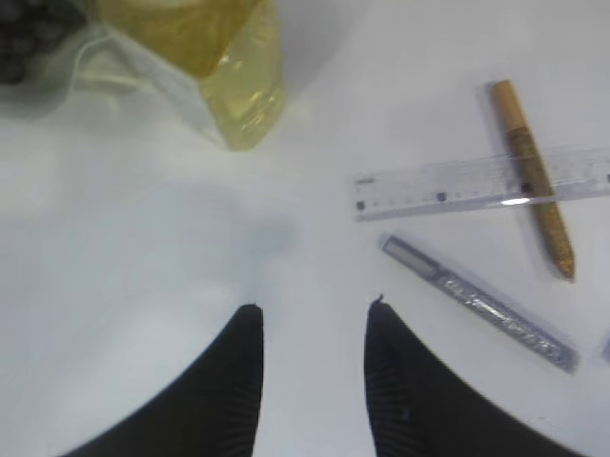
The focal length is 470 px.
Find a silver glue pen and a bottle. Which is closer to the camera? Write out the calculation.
Silver glue pen: pixel (464, 292), depth ≈ 27.9 cm
Bottle: pixel (208, 51), depth ≈ 17.2 cm
Comparison: 17.2 < 27.9
Answer: bottle
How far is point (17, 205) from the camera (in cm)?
28.8
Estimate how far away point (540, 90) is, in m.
0.30
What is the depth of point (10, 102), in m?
0.30
